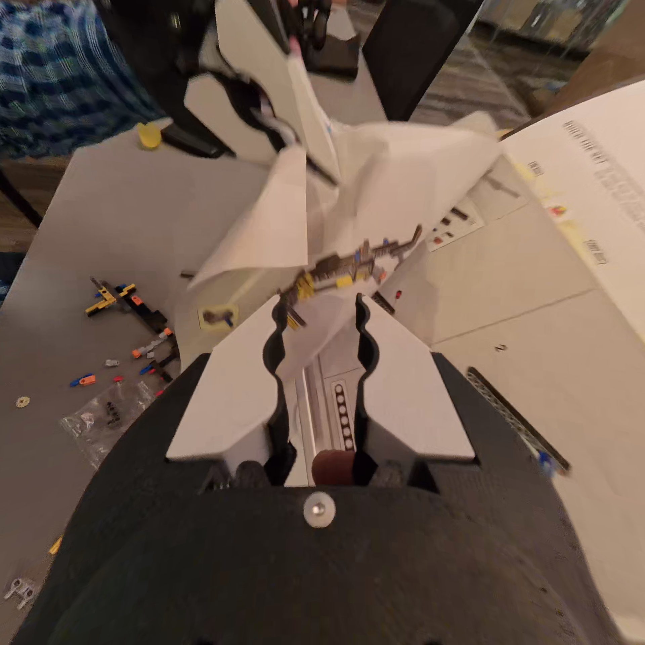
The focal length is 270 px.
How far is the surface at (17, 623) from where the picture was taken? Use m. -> 0.252 metres
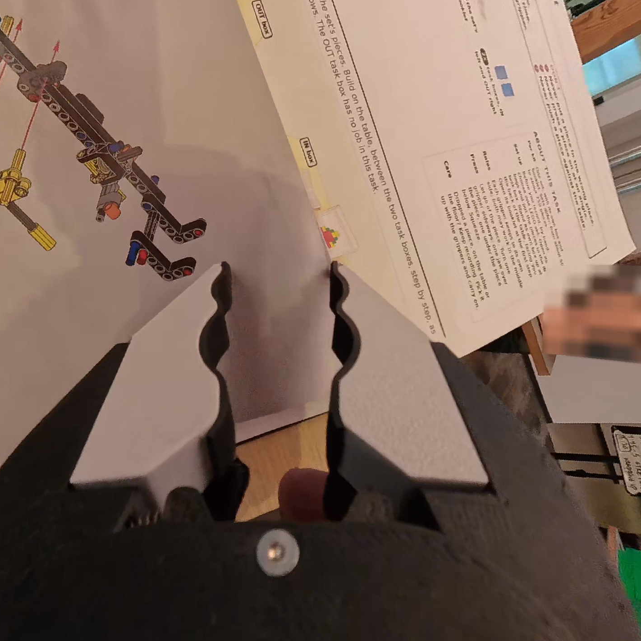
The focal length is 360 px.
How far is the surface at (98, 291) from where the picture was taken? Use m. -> 0.142 metres
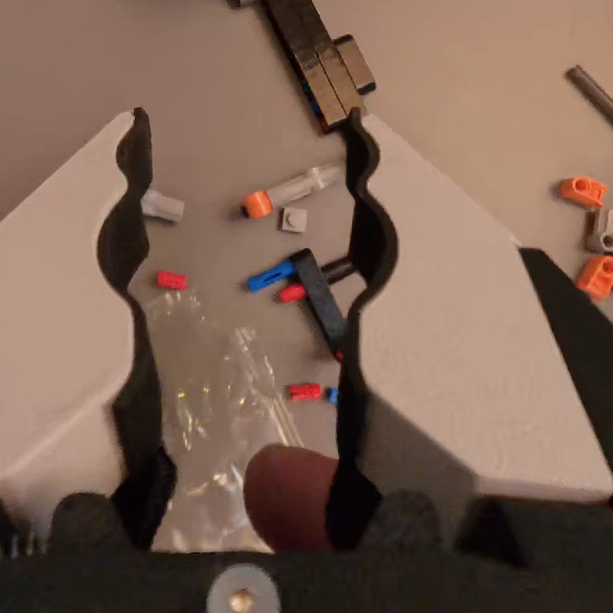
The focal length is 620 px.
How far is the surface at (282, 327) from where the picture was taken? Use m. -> 0.217 metres
